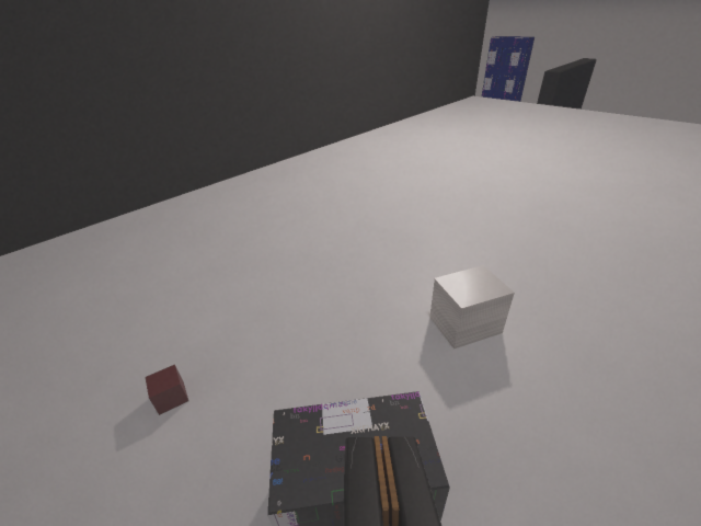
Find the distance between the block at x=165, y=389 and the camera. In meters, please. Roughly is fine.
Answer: 0.26 meters
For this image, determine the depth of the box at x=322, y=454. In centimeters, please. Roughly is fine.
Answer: 18 centimeters
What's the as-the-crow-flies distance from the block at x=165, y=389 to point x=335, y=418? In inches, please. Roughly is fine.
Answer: 5 inches
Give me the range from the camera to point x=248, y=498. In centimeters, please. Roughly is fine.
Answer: 22 centimeters
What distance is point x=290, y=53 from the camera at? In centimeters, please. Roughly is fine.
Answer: 62 centimeters
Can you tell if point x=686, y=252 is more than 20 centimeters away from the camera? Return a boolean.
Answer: true
